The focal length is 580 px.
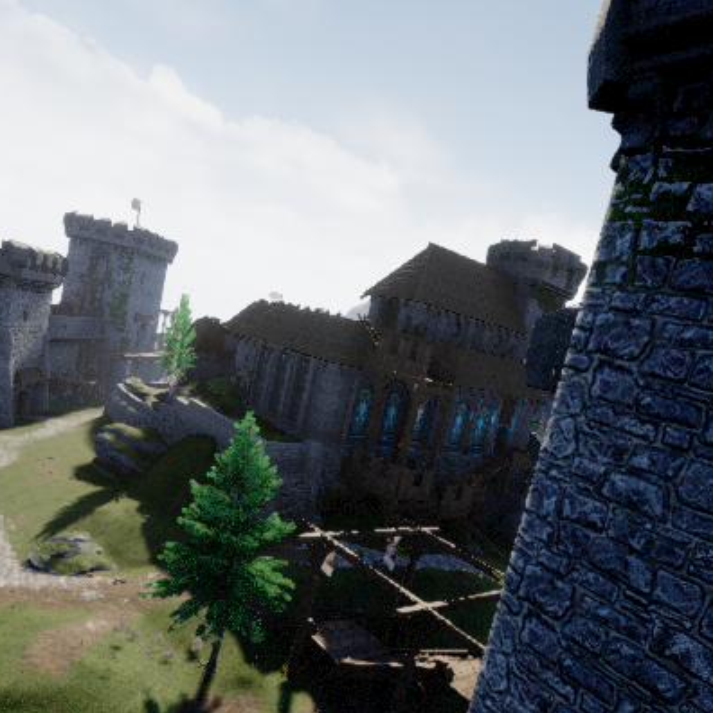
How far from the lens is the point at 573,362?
8.07 meters

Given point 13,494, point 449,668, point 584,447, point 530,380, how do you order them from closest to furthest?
point 584,447 → point 530,380 → point 449,668 → point 13,494

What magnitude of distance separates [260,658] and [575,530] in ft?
71.6

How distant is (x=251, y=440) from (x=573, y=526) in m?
16.8

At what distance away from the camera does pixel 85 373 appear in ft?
249

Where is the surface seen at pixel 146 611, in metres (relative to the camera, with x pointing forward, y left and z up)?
(27.54, 10.44, -12.83)

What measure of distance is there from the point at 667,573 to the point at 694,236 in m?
4.03

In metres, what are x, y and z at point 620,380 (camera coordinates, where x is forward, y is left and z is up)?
(7.39, -3.42, -0.36)

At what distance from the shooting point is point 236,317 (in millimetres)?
61010

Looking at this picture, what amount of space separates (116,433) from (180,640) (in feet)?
93.7

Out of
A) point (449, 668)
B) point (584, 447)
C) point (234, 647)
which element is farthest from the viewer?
point (234, 647)

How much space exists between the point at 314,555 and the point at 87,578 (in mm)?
15475

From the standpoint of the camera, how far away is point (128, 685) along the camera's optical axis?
21.1 metres

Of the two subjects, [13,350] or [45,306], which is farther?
[45,306]

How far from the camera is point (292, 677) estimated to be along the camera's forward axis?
2308 cm

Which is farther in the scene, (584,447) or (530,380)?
(530,380)

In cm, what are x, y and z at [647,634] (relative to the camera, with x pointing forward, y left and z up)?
(650, -352, -338)

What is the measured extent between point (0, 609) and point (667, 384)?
2993cm

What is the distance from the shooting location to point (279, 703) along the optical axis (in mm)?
21379

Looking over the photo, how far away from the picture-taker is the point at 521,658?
25.3 feet

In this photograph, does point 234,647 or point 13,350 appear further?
point 13,350

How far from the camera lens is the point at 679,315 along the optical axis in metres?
6.98

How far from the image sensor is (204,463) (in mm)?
41938
